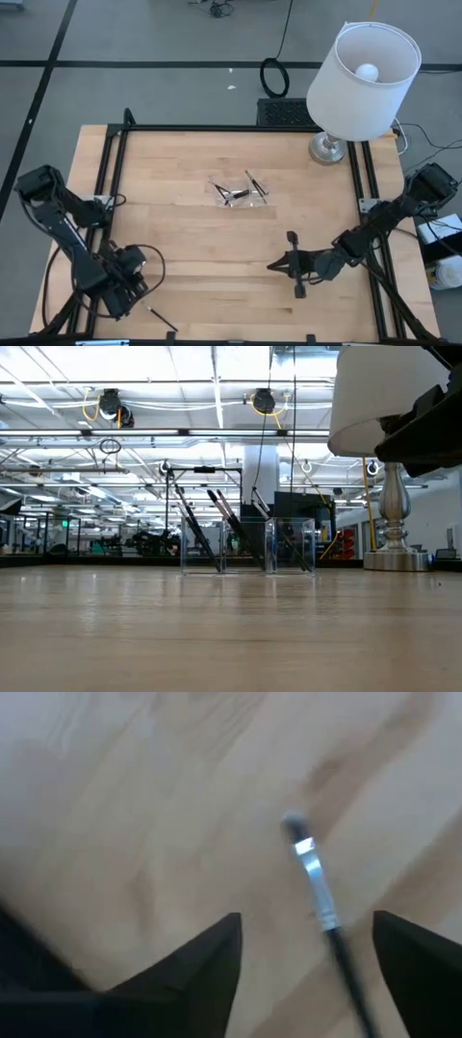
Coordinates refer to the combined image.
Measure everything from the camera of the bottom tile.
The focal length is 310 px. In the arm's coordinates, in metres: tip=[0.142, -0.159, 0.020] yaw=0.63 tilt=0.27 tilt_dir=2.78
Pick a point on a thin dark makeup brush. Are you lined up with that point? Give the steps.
Thin dark makeup brush: pixel (316, 880)
Where the gripper would land: (308, 901)
Offset right in the picture ≈ 0.003 m
Offset up in the picture ≈ 0.010 m
Picture right, in the arm's axes = (cos(yaw), sin(yaw)) = (cos(0.63), sin(0.63)) = (0.808, 0.589)
Picture up, in the arm's axes = (-sin(yaw), cos(yaw)) = (-0.589, 0.808)
Move = offset right × picture right + offset up × picture up = 0.003 × (0.808, 0.589) + 0.010 × (-0.589, 0.808) = (-0.003, 0.010) m
Target = tip + move = (0.142, -0.159) + (-0.003, 0.010) = (0.139, -0.149) m
Distance to move = √((-0.003)² + 0.010²) = 0.010 m
Lined up (within 0.02 m)? 0.010 < 0.02, so yes
